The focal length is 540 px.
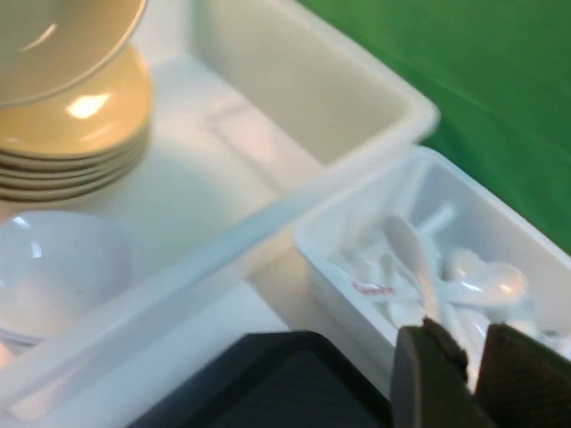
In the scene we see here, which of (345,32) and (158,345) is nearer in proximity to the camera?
(158,345)

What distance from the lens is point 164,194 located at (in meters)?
0.60

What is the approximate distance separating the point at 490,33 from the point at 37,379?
0.47 m

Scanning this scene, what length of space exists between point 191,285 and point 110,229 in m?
0.13

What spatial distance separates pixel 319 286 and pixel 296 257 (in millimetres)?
65

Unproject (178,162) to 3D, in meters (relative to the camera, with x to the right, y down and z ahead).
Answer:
(-0.127, -0.061, 0.633)

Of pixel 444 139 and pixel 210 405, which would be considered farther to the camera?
pixel 444 139

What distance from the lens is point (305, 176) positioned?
2.162 ft

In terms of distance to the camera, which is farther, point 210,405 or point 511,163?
point 511,163

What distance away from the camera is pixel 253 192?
0.63 metres

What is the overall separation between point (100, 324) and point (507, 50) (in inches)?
16.71

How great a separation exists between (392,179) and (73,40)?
344mm

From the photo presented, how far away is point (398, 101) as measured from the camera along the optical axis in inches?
22.33

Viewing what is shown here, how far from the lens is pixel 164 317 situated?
19.39 inches

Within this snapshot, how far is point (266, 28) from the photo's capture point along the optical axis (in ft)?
2.15

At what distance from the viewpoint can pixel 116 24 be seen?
47.4cm

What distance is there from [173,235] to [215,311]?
0.10 m

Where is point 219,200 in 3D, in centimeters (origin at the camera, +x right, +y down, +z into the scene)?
(-7.5, -1.6, 61.0)

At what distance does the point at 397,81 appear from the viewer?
582 millimetres

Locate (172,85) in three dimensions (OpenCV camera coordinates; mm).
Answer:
(-152, -173, 724)

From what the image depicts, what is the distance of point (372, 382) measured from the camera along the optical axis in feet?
1.68
